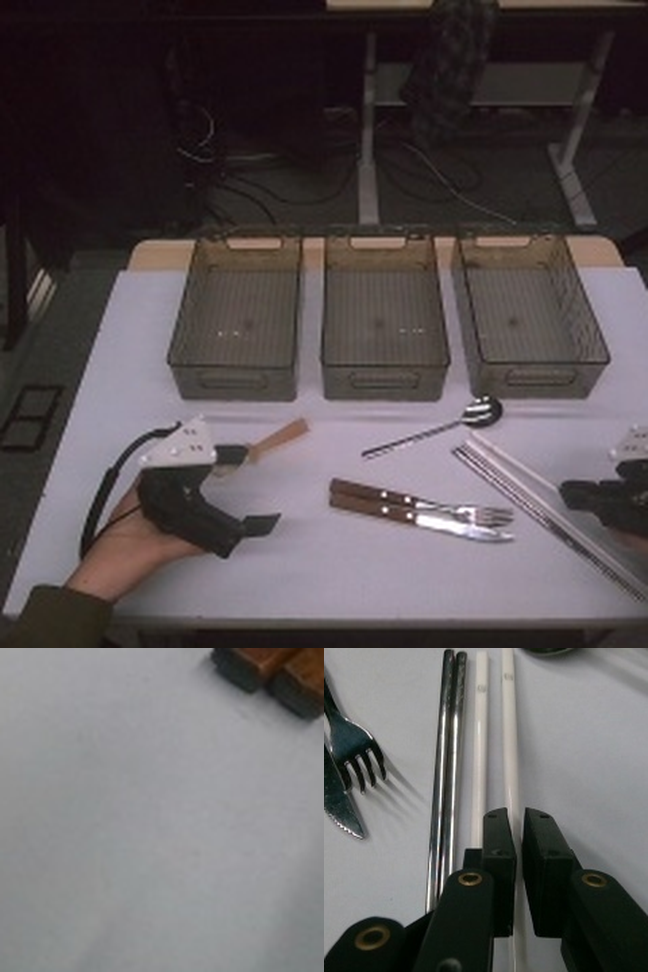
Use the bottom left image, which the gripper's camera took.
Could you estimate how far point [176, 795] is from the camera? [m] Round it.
0.17 m

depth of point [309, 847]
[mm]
162 mm

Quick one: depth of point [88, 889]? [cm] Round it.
15 cm

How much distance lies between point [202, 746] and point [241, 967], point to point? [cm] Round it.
5 cm

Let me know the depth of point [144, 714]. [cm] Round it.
18 cm

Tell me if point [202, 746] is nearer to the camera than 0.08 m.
no

